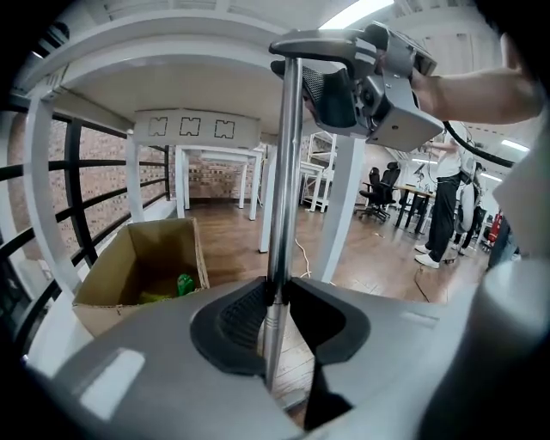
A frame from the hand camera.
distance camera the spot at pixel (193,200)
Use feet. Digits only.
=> 5.4
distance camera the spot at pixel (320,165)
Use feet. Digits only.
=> 7.4
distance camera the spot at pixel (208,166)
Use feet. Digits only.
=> 5.2
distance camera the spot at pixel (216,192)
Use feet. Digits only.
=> 5.7
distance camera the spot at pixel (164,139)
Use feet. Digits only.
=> 1.1
